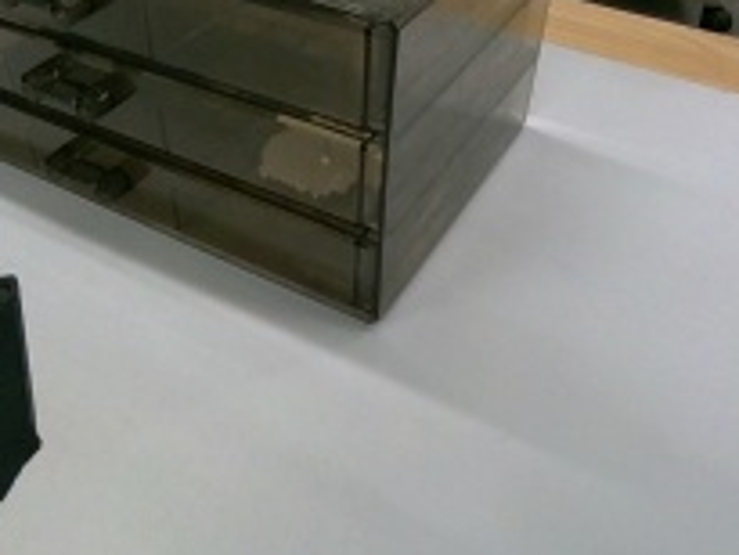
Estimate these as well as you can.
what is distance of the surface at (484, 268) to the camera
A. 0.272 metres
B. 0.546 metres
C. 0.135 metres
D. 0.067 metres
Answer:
A
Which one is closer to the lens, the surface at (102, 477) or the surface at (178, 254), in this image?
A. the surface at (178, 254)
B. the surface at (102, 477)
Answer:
B
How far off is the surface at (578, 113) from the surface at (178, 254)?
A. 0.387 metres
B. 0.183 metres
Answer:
B
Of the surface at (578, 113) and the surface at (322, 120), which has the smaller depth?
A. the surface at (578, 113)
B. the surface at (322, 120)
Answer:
B
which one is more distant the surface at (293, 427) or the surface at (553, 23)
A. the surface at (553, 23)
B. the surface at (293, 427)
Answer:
A
